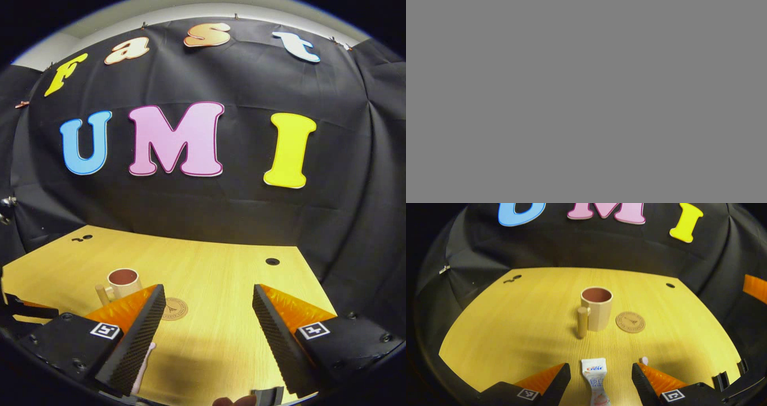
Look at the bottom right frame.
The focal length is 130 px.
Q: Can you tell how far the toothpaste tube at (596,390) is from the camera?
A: Around 180 mm
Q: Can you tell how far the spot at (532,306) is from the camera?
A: Around 408 mm
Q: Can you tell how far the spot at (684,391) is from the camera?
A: Around 48 mm
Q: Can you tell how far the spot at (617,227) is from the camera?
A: Around 473 mm
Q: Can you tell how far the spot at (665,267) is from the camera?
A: Around 579 mm
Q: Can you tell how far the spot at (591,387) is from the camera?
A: Around 185 mm
